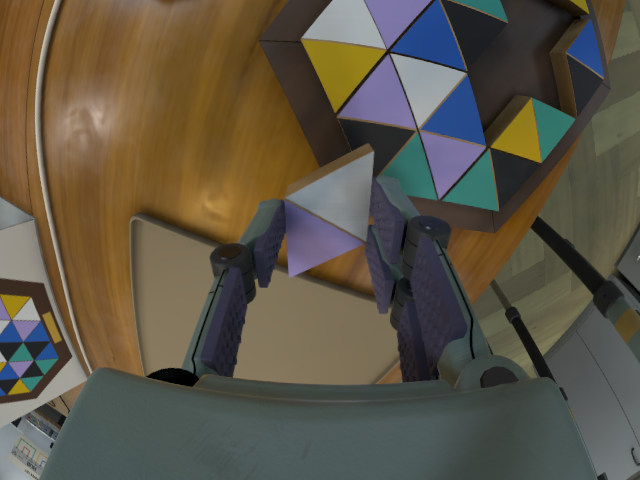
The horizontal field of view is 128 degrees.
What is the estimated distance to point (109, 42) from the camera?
148mm

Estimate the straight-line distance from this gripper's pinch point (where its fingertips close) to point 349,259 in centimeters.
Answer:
11.6

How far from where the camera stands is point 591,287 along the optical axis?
0.33 m

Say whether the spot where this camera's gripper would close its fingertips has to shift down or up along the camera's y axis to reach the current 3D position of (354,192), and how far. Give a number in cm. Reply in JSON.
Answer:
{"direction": "up", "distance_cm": 2.0}

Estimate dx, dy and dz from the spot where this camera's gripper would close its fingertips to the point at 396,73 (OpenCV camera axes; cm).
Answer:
(4.0, -9.1, 0.9)

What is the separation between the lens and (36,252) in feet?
0.82

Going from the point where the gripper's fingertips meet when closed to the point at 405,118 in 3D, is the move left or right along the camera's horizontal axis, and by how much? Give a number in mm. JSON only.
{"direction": "right", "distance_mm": 47}

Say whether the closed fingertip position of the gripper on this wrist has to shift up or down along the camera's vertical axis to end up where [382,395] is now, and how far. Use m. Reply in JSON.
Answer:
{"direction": "down", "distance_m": 0.028}

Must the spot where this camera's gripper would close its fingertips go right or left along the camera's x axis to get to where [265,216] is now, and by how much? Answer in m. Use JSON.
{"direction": "left", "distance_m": 0.027}

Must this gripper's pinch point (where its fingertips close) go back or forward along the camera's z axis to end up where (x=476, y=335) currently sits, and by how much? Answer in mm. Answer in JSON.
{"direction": "back", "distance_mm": 77}

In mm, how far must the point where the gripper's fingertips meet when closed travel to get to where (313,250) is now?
25

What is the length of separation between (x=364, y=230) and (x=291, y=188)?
43mm

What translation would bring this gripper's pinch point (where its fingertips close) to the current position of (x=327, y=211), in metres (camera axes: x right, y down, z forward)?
(0.001, -0.011, 0.011)

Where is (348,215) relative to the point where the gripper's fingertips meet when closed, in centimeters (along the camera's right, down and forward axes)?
(1.1, -0.9, 1.1)

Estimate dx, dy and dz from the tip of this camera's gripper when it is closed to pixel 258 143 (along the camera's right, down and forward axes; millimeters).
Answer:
(-47, -67, 65)

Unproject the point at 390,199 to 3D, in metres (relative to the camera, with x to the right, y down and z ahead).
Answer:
(0.027, -0.016, 0.108)

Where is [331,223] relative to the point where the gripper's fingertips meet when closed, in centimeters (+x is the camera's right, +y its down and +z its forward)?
(0.3, -0.5, 1.4)

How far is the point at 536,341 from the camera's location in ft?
4.69

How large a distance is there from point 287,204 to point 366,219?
0.132 ft

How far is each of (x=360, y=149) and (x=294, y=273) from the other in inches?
3.02
